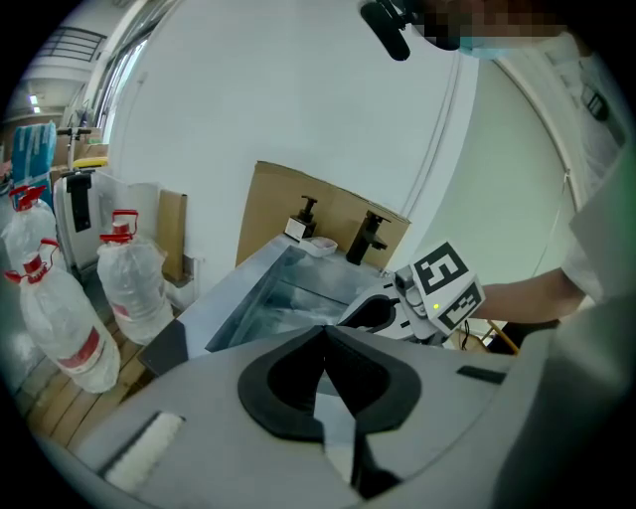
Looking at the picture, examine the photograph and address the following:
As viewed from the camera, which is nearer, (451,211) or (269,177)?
(269,177)

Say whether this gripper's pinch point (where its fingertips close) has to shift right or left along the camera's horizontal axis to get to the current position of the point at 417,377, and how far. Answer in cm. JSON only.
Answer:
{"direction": "right", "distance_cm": 3.0}

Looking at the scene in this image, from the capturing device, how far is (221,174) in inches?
20.39

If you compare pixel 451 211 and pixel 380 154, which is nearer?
pixel 380 154

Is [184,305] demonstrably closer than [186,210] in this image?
No

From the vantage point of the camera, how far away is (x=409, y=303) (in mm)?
164

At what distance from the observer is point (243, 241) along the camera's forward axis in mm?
597

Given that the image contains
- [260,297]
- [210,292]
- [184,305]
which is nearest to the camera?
[210,292]

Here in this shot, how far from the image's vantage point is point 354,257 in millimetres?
468

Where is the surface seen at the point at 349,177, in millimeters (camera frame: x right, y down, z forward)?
(102, -262, 492)

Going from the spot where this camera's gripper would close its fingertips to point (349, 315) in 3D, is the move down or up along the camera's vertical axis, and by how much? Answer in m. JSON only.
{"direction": "down", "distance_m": 0.046}

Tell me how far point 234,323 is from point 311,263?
280 mm

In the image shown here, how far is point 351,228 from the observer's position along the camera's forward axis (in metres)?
0.53

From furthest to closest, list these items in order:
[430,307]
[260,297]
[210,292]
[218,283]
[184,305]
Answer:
[184,305]
[260,297]
[218,283]
[210,292]
[430,307]

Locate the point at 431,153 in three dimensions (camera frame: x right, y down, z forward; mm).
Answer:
(420, -370, 428)

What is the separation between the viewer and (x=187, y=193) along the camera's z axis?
558mm

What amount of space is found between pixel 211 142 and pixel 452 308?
0.86 metres

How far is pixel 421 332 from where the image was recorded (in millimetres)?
139

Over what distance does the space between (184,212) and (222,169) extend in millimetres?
317

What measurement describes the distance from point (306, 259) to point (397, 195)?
0.41 m

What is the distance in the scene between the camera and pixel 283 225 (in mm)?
551

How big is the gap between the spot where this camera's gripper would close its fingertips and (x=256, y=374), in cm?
7.3

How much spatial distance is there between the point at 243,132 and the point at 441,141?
75.8 cm

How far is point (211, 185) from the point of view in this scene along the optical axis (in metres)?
0.54

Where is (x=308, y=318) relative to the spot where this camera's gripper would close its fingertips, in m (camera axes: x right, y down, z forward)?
(-0.038, 0.122, 0.263)

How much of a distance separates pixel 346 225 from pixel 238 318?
0.44m

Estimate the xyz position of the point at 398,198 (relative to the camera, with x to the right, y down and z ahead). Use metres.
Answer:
(0.292, -0.199, 0.504)
